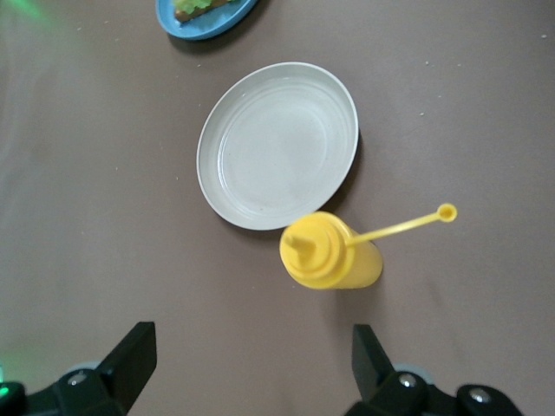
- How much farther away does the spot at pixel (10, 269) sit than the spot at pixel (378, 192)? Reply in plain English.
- With the spot at pixel (378, 192) set to zero depth, the spot at pixel (10, 269) sits at 223 mm.
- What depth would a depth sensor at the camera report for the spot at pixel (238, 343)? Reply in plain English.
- The image puts the spot at pixel (238, 343) at a depth of 364 mm.
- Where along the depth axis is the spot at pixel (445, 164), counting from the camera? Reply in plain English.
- The spot at pixel (445, 164) appears at a camera distance of 318 mm.
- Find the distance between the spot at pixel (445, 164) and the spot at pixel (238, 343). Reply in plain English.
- Taking depth into account, the spot at pixel (445, 164) and the spot at pixel (238, 343) are 281 mm apart.
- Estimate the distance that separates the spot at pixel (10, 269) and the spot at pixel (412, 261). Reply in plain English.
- distance from the spot at pixel (10, 269) to the spot at pixel (412, 261) is roughly 631 mm
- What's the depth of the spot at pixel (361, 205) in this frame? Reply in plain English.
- Looking through the camera, the spot at pixel (361, 205) is about 342 mm away.
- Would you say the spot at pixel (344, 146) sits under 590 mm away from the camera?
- Yep
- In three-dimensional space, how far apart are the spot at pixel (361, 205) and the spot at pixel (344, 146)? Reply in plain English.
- A straight line from the spot at pixel (361, 205) to the spot at pixel (344, 146) would be 64 mm long.
